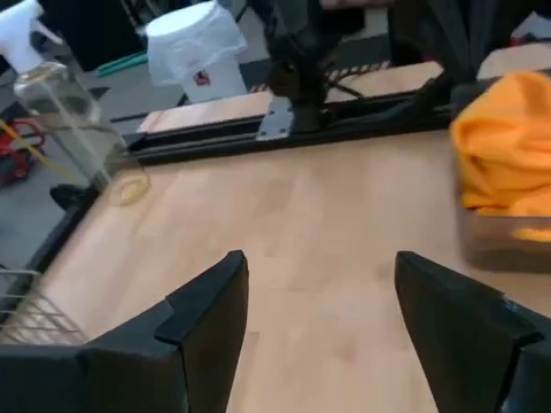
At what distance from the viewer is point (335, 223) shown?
0.421 m

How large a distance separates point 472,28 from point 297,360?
278 mm

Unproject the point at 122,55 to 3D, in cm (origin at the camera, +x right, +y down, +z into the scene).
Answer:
(-160.1, -158.0, 394.7)

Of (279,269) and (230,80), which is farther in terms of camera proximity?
(230,80)

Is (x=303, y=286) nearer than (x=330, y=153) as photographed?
Yes

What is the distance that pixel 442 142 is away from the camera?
454mm

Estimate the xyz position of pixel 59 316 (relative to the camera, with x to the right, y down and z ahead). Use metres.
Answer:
(-0.261, 0.133, 0.455)

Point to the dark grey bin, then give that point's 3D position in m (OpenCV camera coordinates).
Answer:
(541, 240), at (0.196, 0.025, 0.264)

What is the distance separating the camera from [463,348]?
0.240ft

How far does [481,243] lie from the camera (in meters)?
0.301

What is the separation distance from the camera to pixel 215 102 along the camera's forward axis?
2.369ft

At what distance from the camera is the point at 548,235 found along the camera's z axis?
0.856ft

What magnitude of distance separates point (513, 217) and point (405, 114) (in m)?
0.247

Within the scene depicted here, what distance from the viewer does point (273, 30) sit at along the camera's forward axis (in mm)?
427

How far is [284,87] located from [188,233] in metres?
0.228

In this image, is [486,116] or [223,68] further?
[223,68]

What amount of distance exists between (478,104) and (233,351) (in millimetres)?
330

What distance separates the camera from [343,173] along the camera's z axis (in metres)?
0.474
